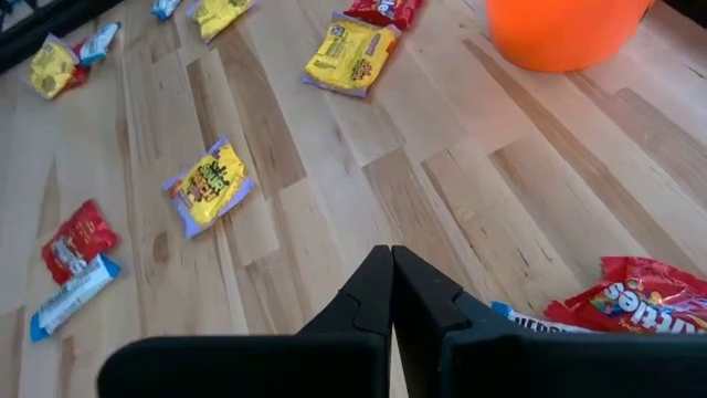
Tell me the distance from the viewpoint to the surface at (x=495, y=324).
about 61 mm
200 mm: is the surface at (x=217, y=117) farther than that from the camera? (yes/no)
yes
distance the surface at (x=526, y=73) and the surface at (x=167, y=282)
about 353 mm
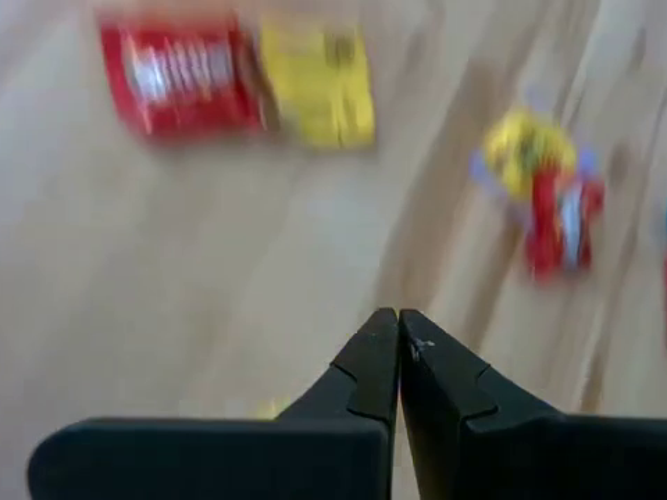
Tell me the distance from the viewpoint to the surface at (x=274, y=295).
about 256 mm
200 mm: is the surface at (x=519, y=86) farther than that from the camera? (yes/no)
yes
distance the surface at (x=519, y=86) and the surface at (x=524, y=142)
about 51 mm
